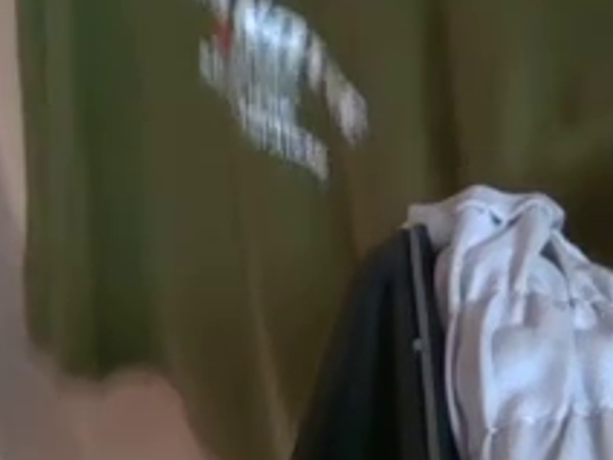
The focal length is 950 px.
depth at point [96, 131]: 55 centimeters
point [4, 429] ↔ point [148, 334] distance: 18 centimeters
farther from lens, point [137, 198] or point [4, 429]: point [4, 429]
